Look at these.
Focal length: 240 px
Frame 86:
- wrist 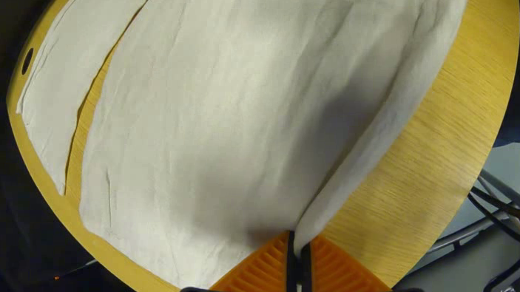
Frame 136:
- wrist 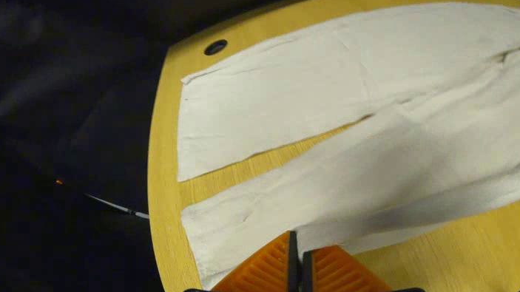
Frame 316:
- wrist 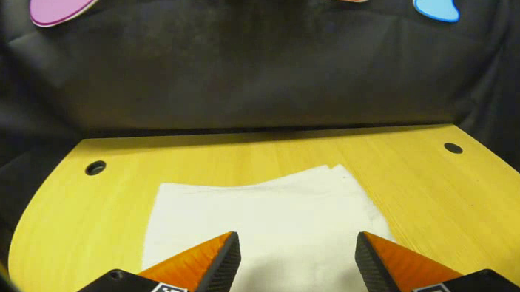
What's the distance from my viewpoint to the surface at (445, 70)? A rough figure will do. The photo places the surface at (445, 70) at a depth of 409 mm.
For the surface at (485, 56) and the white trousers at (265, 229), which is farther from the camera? Of the surface at (485, 56) and the white trousers at (265, 229), the more remote from the camera is the surface at (485, 56).
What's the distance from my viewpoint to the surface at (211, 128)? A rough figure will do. Looking through the camera, the surface at (211, 128) is about 484 mm away.
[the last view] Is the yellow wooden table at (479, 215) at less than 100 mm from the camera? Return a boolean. false
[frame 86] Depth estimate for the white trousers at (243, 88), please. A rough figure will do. The white trousers at (243, 88) have a depth from the camera of 129 mm.
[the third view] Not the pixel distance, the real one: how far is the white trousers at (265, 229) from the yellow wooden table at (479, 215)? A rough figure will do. As the crow flies, the white trousers at (265, 229) to the yellow wooden table at (479, 215) is 334 mm.
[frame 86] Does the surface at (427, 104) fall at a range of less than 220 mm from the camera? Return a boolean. true
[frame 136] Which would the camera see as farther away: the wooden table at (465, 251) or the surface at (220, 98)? Of the wooden table at (465, 251) and the surface at (220, 98), the camera is farther from the surface at (220, 98).
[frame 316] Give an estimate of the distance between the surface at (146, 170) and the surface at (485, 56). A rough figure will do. A string stretched from the surface at (146, 170) to the surface at (485, 56) would measure 899 mm.
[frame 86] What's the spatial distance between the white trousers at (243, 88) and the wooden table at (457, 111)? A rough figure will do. The segment joining the white trousers at (243, 88) and the wooden table at (457, 111) has a length of 126 mm.
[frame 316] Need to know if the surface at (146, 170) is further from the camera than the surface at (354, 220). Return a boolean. true
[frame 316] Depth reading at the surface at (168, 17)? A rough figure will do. The surface at (168, 17) has a depth from the camera of 302 mm.
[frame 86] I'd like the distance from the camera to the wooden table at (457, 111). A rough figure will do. From the look of it, the wooden table at (457, 111) is 99 mm from the camera.
